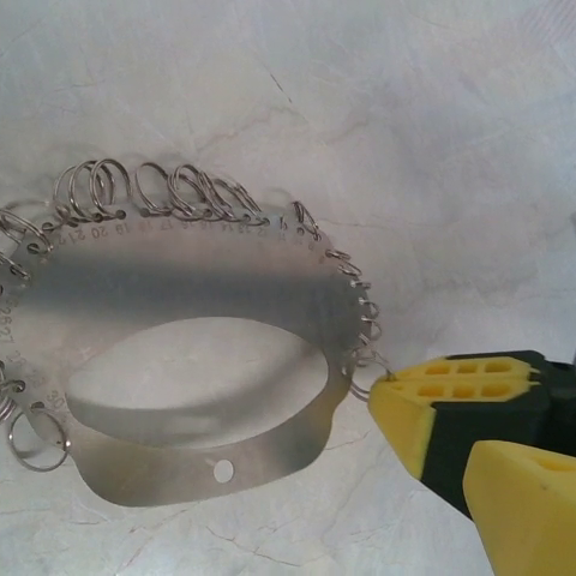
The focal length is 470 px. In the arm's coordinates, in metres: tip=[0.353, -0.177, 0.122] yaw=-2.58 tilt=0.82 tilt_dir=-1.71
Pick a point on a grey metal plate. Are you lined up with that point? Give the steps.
Grey metal plate: at (118, 279)
Going straight down, the gripper lands at: (72, 415)
Gap right in the picture ~ 0.016 m
Gap up in the picture ~ 0.053 m
Picture right, in the arm's axes = (cos(yaw), sin(yaw)) = (cos(-2.58), sin(-2.58)) = (-0.846, -0.533)
Picture up, in the arm's axes = (-sin(yaw), cos(yaw)) = (0.533, -0.846)
Move = gap right * picture right + gap up * picture up = 0.016 * (-0.846, -0.533) + 0.053 * (0.533, -0.846) = (0.015, -0.053) m
New position = tip + move = (0.353, -0.177) + (0.015, -0.053) = (0.368, -0.230) m
Distance to move = sqrt(0.015**2 + (-0.053)**2) = 0.055 m
Lined up (within 0.02 m)? 0.055 >= 0.02, so no
